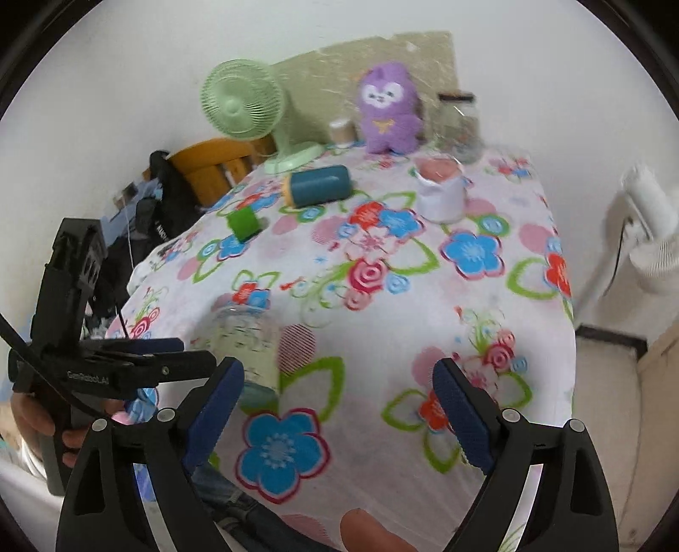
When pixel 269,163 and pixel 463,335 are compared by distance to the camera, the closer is pixel 463,335.
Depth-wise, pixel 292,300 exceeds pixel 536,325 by 4 inches.
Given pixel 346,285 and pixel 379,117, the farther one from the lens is pixel 379,117.
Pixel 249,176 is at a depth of 26 inches.
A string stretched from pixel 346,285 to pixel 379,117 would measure 16 inches.
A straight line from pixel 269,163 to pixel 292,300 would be 19 inches long.
